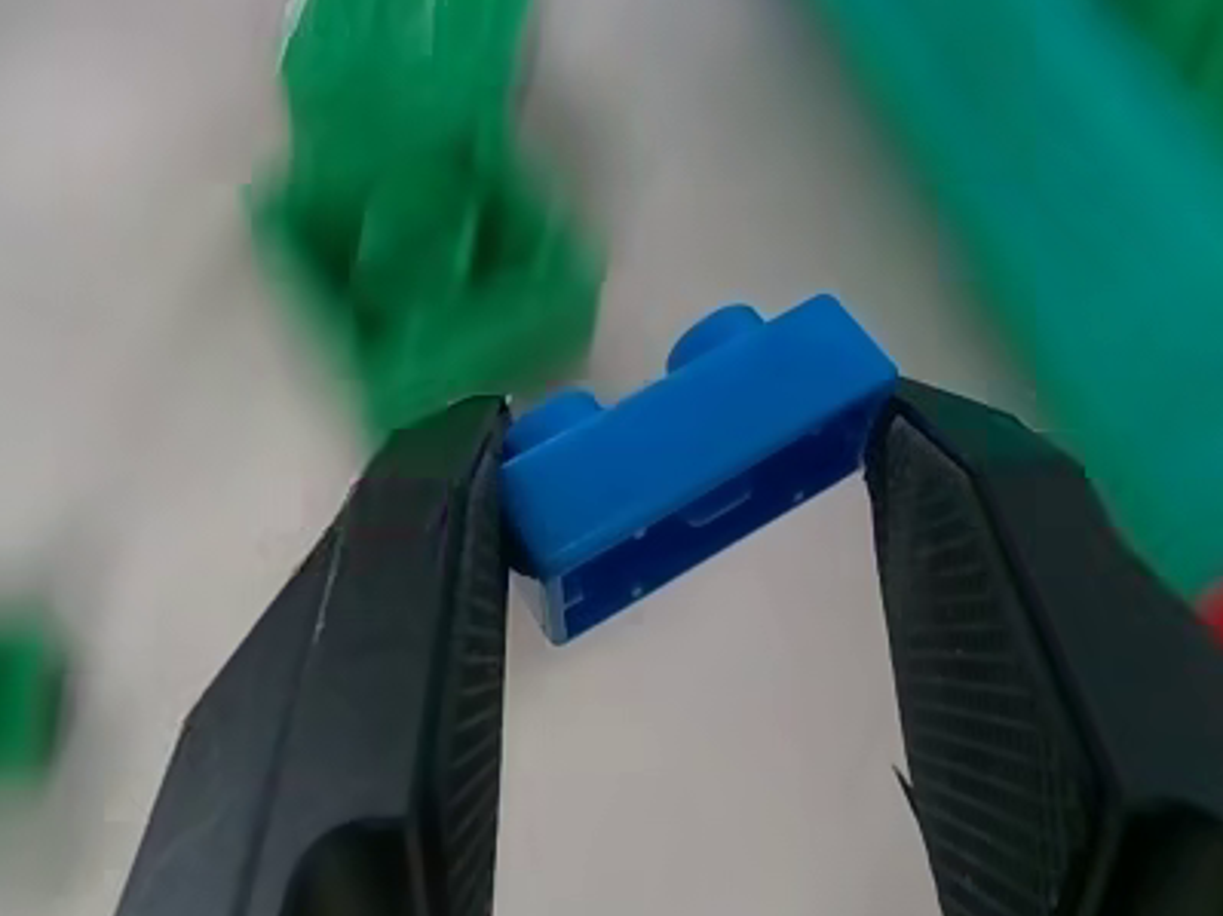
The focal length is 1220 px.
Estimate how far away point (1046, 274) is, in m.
0.136
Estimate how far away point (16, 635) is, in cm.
13.6
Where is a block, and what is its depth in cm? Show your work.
Pixel: (632, 491)
Opposite edges: (515, 544), (872, 341)
Span in the image = √((872 - 515)² + (544 - 341)²) = 411 px
True span ≈ 3.1 cm
Distance from the camera = focal length · true span / span in the image = 1220 · 3.1 / 411 = 9.2 cm
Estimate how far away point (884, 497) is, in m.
0.097
